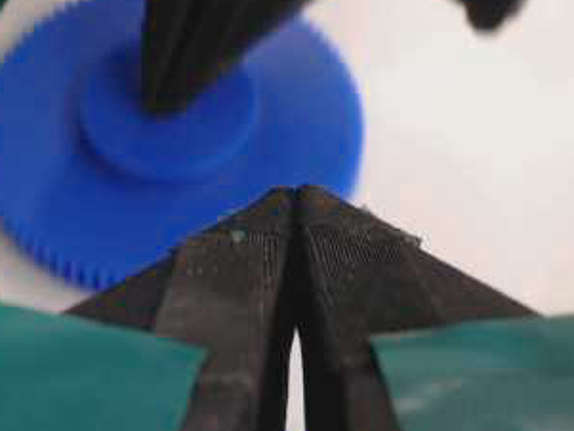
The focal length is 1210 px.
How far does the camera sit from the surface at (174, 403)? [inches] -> Roughly 3.2 in.
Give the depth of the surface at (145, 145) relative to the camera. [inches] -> Maybe 13.1 in.
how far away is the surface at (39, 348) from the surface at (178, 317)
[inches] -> roughly 0.7 in
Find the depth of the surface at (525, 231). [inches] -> The surface at (525, 231) sits about 13.7 in away.
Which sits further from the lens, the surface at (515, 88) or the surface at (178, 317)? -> the surface at (515, 88)
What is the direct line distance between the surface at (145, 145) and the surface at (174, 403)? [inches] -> The distance is about 10.0 in.
